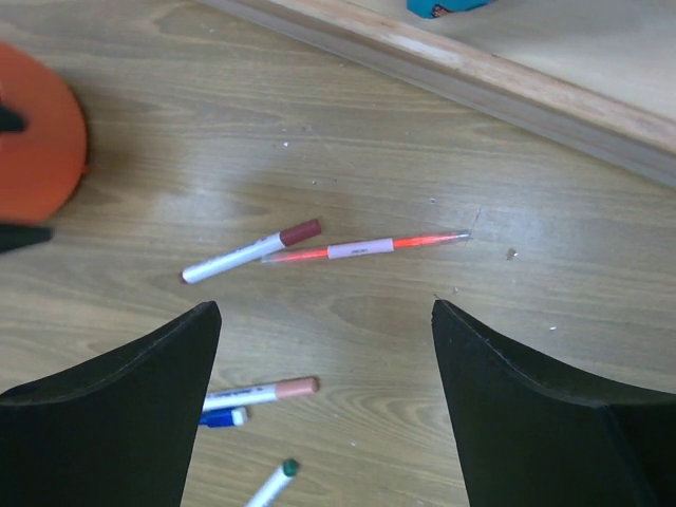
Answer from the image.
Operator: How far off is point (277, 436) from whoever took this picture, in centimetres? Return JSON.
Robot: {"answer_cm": 32.9}
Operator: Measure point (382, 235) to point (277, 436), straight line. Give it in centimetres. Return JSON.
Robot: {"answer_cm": 18.1}
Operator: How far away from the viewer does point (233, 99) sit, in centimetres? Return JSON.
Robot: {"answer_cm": 33.1}
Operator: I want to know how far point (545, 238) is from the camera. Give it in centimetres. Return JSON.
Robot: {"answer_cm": 28.8}
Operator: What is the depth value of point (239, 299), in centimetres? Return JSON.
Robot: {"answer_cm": 33.3}
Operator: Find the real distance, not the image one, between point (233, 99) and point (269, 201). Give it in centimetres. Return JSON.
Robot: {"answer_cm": 8.7}
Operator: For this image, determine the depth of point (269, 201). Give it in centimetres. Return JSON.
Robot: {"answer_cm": 32.7}
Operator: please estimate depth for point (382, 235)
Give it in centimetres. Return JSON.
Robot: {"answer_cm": 31.0}
